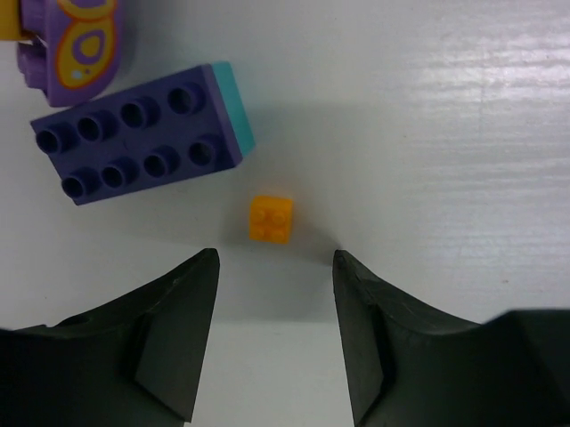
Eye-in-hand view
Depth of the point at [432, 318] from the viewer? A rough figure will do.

7cm

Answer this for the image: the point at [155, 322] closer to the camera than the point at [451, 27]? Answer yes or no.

yes

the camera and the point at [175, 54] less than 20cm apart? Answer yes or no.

yes

